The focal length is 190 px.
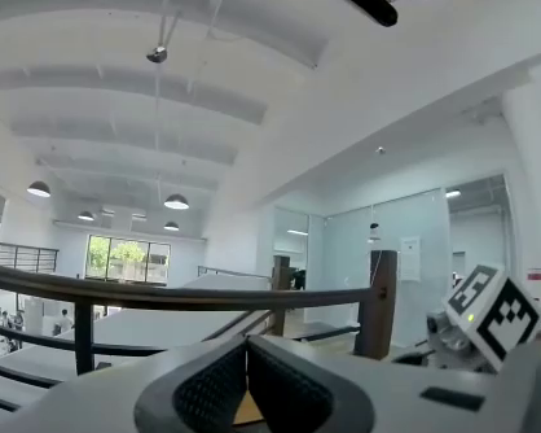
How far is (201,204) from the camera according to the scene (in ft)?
20.775

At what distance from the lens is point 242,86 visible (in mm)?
2890

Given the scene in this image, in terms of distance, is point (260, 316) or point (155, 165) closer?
point (260, 316)

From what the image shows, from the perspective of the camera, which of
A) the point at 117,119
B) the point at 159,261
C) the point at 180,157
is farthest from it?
the point at 159,261

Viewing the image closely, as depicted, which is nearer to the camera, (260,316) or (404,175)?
(260,316)

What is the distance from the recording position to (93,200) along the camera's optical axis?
5.019 metres

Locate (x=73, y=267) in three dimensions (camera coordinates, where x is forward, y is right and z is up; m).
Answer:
(4.403, -6.423, -1.534)

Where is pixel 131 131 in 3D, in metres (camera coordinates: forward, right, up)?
(3.632, -3.050, 2.001)

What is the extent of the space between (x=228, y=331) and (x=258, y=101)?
3.596 m

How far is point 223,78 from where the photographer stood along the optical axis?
8.873 feet

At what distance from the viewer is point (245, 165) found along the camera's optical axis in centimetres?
396.6

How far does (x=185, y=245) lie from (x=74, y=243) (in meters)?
3.907

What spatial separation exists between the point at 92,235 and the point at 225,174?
4.726 meters

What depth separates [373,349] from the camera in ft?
3.930

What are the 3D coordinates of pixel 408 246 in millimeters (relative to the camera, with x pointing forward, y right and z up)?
(2937, 2300, -455)

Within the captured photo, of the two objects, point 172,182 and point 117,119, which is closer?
point 117,119

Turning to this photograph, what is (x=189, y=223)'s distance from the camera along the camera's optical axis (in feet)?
20.273

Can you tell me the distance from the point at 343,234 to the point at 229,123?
327.9cm

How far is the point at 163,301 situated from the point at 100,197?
6976mm

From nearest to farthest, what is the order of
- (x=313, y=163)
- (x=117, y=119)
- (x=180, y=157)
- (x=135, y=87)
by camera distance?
(x=313, y=163) < (x=135, y=87) < (x=117, y=119) < (x=180, y=157)

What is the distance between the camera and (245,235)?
162.26 inches

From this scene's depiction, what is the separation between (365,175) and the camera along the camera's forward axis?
136.66 inches

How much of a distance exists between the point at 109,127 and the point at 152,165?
1490mm
